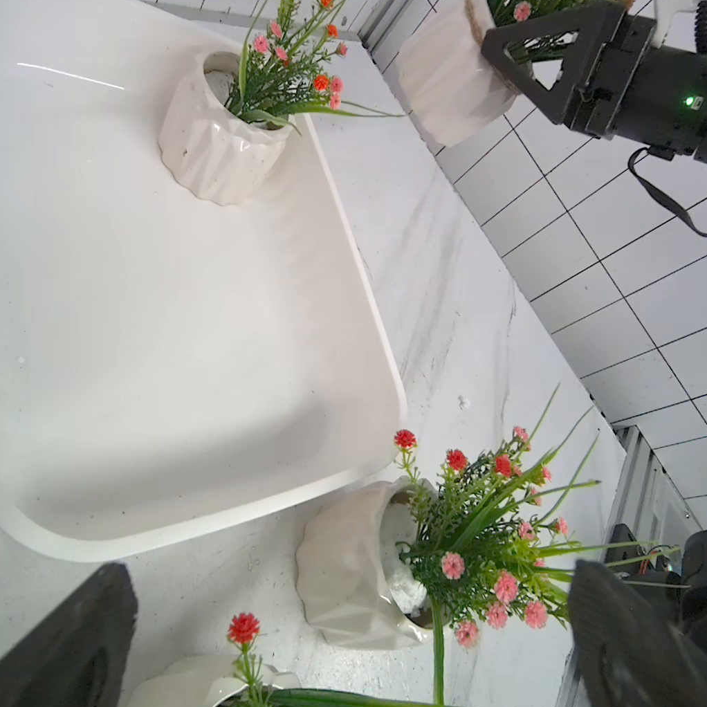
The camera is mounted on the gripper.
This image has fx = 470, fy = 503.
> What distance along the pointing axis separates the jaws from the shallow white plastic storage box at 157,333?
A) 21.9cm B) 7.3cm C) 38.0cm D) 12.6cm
A
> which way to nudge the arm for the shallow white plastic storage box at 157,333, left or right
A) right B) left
B
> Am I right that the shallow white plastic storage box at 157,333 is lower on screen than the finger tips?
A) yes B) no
B
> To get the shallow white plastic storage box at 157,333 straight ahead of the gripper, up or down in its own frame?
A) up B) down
B
